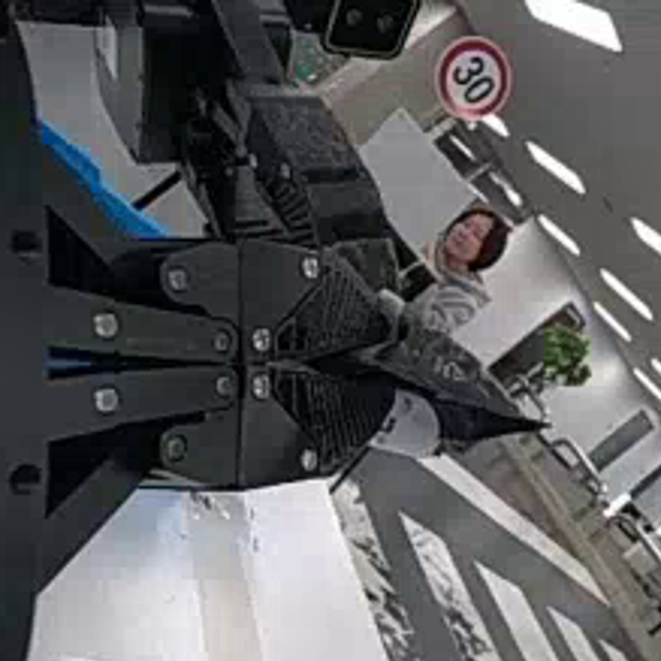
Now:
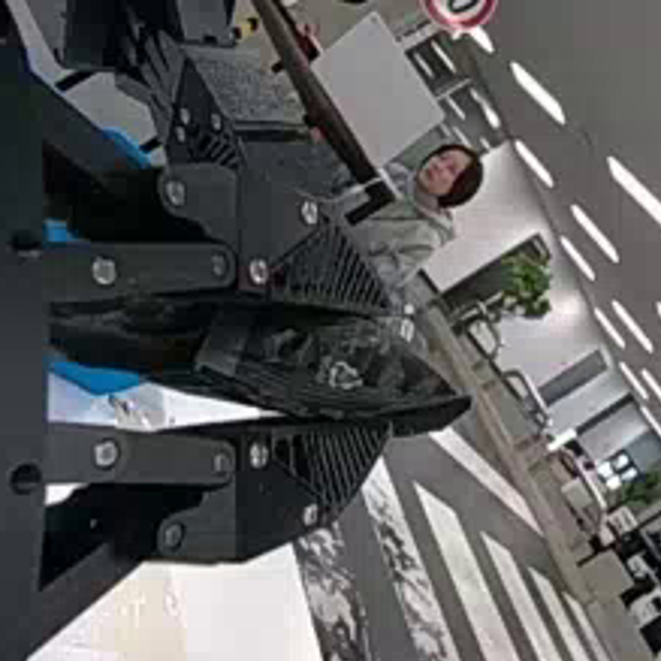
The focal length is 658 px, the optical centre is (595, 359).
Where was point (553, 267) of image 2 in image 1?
[589, 333]
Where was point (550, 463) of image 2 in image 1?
[609, 530]
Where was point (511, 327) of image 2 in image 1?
[554, 397]
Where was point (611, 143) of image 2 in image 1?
[630, 205]
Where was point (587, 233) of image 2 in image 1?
[619, 296]
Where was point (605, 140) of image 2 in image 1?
[624, 202]
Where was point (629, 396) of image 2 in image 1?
out of view
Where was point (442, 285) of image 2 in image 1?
[482, 363]
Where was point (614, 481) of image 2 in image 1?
out of view
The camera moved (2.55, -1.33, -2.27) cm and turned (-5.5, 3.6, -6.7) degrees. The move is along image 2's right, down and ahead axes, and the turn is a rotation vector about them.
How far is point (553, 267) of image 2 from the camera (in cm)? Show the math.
In image 1: (589, 333)
Lens distortion: small
Corrected for the turn = (589, 333) rotated by (5.5, -3.6, 6.7) degrees = (554, 266)
Disparity in x = 554 − 553 = 1 px, too small to triangulate
Estimated depth ≈ 835.5 cm
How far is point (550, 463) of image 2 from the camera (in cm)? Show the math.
In image 1: (609, 530)
Lens distortion: small
Corrected for the turn = (609, 530) rotated by (5.5, -3.6, 6.7) degrees = (552, 462)
Disparity in x = 552 − 550 = 2 px, too small to triangulate
Estimated depth ≈ 783.6 cm
